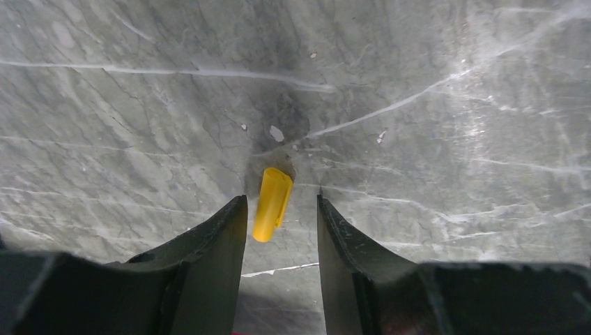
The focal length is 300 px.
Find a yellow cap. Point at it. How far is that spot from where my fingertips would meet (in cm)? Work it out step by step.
Where the fingertips would meet: pixel (282, 204), depth ≈ 14.9 cm
Yellow cap: pixel (272, 204), depth ≈ 15.0 cm
Ahead = object depth - fingertip depth = 15.0 - 14.9 = 0.1 cm
Right of the fingertips ≈ -0.5 cm
Down from the fingertips ≈ 0.0 cm
Straight-line distance = √(ahead² + right² + down²) = √(0.1² + (-0.5)² + 0.0²) = 0.5 cm
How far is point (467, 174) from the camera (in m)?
0.14
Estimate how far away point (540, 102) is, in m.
0.12
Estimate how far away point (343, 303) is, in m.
0.07
